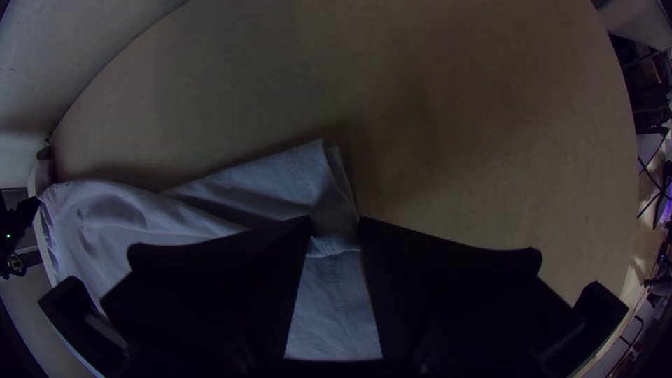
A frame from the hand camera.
In terms of distance to the camera, between pixel (295, 240) and pixel (255, 206) the larger belongs to pixel (255, 206).
In terms of distance to the camera, between the stitched hem near (333, 244) and pixel (148, 169) the larger belongs to pixel (148, 169).
The depth at pixel (175, 50) is 131 mm.
The depth of pixel (430, 137) is 116 mm.
Pixel (430, 94) is at a depth of 116 mm.
